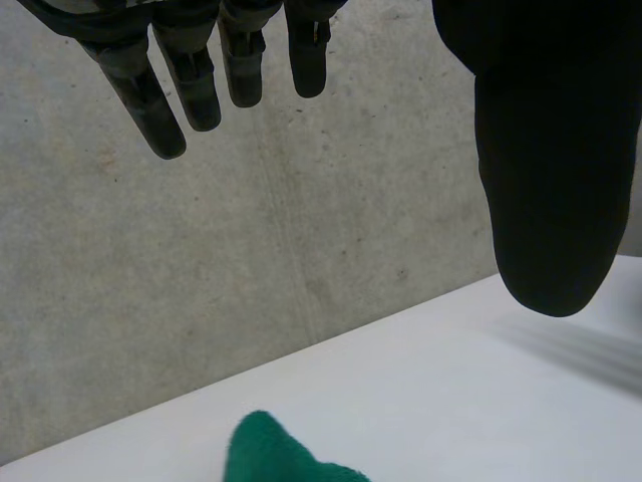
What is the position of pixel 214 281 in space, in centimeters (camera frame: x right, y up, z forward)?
(-18.7, -6.5, 68.2)

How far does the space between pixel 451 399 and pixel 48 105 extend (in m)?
0.694

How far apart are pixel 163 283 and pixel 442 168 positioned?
1.925ft

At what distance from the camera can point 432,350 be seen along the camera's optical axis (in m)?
0.613

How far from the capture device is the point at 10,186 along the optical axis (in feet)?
1.866

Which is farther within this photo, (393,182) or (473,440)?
(393,182)

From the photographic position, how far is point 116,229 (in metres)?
0.622

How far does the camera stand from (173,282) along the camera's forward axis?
0.659 metres

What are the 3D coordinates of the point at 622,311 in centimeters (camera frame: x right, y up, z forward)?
(46.9, -10.5, 60.9)

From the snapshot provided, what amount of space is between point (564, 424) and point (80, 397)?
68.0 cm

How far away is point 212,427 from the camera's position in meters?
0.566

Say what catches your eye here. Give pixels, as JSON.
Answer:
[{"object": "towel", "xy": [272, 457]}]

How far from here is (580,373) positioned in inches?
19.00

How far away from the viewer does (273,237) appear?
71.0 cm

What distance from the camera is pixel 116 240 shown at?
2.047 feet

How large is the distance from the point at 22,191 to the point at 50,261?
110 mm

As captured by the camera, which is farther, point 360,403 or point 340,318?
point 340,318

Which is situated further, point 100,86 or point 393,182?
point 393,182
